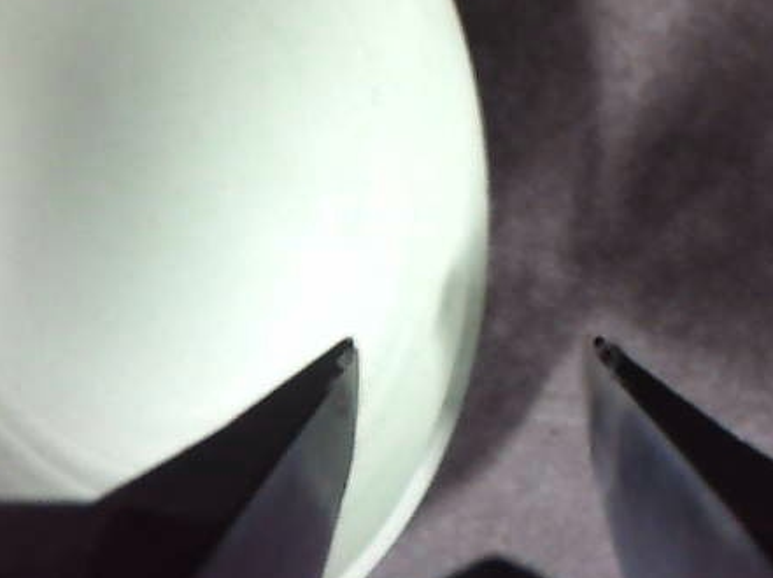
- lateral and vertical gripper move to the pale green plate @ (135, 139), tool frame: Left: 7.8cm, then up: 2.2cm.
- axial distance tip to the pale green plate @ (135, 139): 5.7cm.
